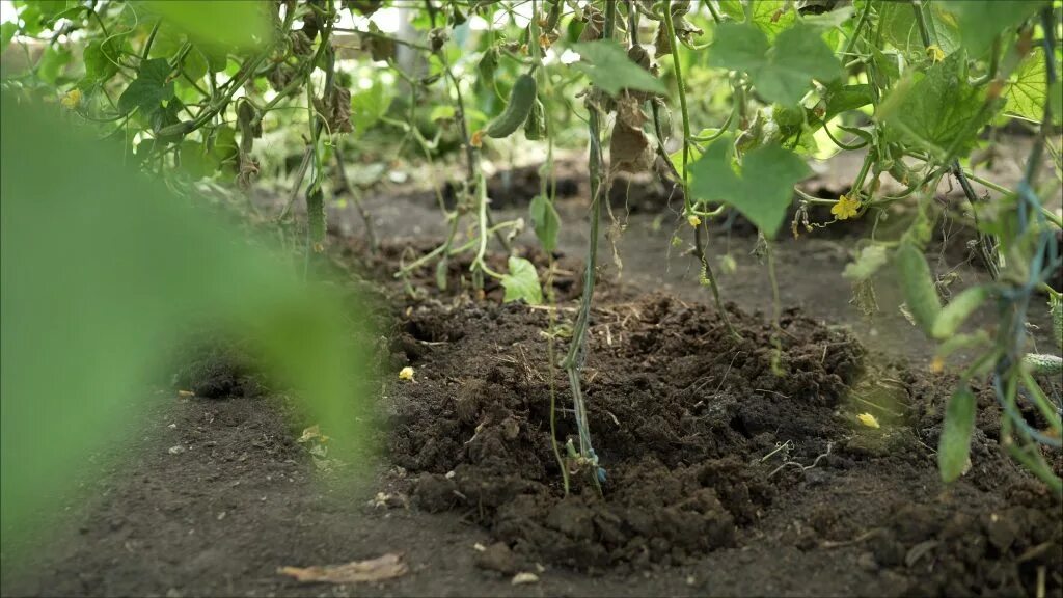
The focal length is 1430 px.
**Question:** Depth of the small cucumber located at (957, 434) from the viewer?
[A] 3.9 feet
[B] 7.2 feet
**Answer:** A

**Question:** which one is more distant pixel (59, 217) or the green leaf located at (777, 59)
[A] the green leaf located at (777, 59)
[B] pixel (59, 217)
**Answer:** A

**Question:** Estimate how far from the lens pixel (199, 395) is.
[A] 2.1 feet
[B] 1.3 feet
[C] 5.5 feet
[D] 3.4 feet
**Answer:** C

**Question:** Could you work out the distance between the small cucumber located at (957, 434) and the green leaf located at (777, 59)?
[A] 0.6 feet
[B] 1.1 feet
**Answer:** B

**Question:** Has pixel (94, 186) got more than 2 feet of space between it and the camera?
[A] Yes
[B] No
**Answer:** A

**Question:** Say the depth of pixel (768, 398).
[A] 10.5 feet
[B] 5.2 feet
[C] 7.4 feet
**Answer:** B

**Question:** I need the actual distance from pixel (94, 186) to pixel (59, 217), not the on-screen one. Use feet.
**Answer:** 0.1 feet

